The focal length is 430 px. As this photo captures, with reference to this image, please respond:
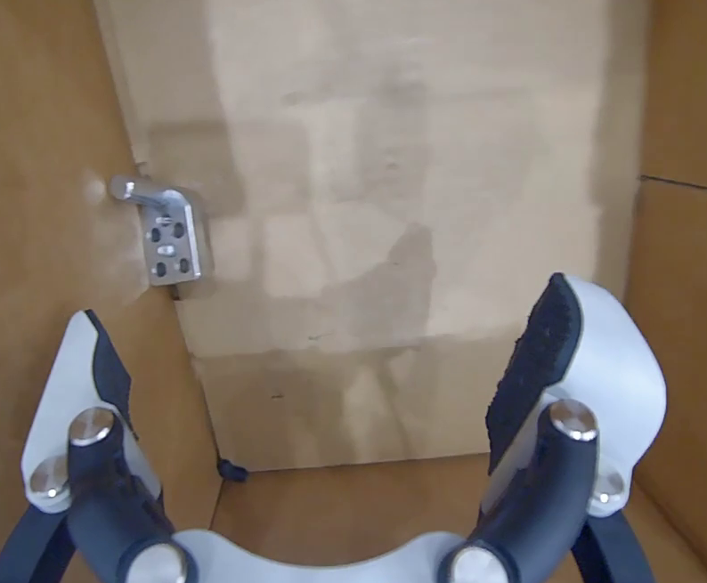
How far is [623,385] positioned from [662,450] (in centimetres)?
15.2

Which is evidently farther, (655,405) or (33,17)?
(33,17)

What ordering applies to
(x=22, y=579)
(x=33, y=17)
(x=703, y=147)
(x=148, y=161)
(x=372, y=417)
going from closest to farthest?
(x=22, y=579), (x=33, y=17), (x=703, y=147), (x=148, y=161), (x=372, y=417)

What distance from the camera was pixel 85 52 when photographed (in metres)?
0.145

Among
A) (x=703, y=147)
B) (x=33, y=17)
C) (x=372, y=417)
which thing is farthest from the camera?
(x=372, y=417)

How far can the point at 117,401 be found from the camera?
0.095 m

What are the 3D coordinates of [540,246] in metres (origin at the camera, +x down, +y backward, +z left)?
(-0.021, -0.199, -0.085)

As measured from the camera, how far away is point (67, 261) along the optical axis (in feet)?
0.409

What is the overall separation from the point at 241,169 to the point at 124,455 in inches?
5.23

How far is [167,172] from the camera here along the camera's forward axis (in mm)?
181

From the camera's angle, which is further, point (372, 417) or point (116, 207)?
point (372, 417)

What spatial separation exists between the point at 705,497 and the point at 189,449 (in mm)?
225

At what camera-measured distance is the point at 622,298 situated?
0.691ft

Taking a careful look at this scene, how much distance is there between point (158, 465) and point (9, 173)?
118 millimetres

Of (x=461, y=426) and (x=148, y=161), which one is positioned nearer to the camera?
(x=148, y=161)

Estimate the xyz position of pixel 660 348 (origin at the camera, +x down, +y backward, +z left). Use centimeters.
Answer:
(2.6, -19.0, -13.6)

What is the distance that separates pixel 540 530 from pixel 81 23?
20.2 cm

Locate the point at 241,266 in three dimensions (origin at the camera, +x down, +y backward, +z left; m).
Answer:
(-0.012, -0.198, 0.054)

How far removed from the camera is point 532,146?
0.182 m

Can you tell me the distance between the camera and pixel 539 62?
170mm

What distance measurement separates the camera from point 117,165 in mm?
161

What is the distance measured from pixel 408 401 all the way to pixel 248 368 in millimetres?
85

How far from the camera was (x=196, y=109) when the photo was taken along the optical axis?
17.2 centimetres
